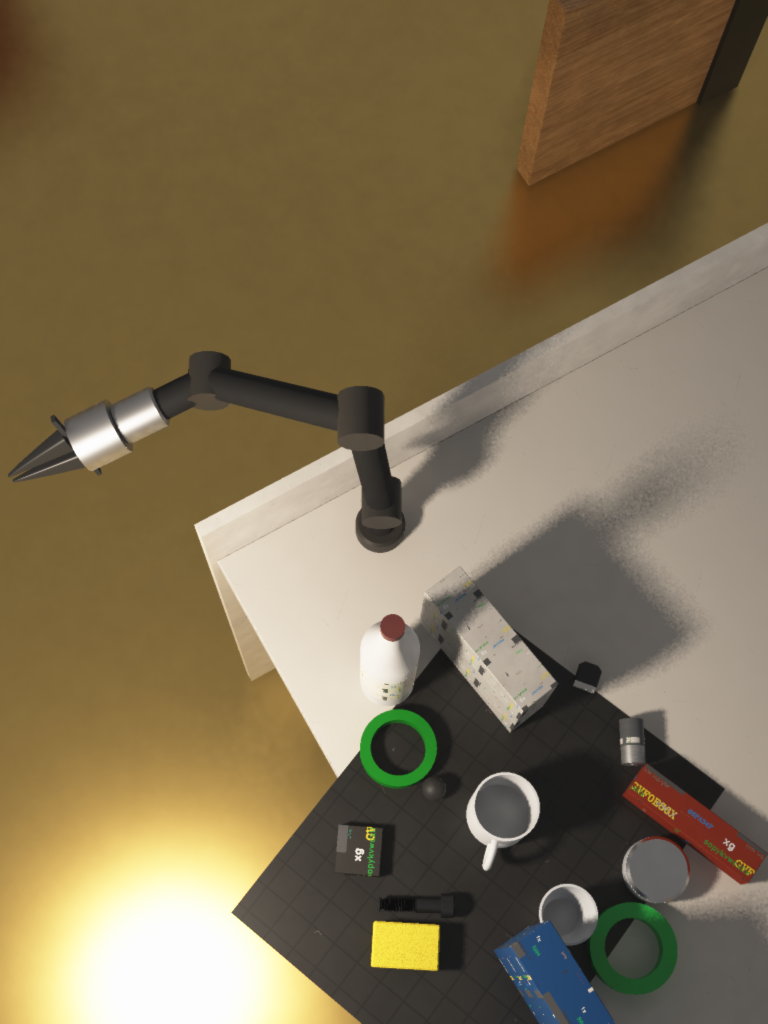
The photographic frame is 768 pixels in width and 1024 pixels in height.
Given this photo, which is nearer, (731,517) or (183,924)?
(731,517)

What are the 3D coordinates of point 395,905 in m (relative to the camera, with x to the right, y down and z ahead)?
(0.015, 0.517, 1.767)

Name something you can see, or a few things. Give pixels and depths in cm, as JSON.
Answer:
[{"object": "bottle", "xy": [389, 661], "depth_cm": 167.3}, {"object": "battery", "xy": [632, 742], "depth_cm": 183.2}]

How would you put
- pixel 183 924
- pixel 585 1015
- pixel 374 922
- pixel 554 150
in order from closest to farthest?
pixel 585 1015, pixel 374 922, pixel 183 924, pixel 554 150

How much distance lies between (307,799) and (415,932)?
2.976 ft

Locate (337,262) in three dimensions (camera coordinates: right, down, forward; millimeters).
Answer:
(-104, -559, 3016)

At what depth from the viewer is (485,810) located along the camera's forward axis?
1826mm

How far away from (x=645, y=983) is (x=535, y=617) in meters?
0.508

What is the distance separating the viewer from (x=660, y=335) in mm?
2072

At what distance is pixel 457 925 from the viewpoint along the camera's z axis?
178.0 centimetres

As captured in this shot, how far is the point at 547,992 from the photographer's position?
1.561 m

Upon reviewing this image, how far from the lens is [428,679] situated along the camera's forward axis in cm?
188.8

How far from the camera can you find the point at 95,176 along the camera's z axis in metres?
3.077

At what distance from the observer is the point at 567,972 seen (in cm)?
156.8

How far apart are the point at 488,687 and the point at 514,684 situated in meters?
0.076

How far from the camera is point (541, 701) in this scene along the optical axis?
1.788 meters

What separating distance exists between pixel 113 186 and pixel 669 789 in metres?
1.960
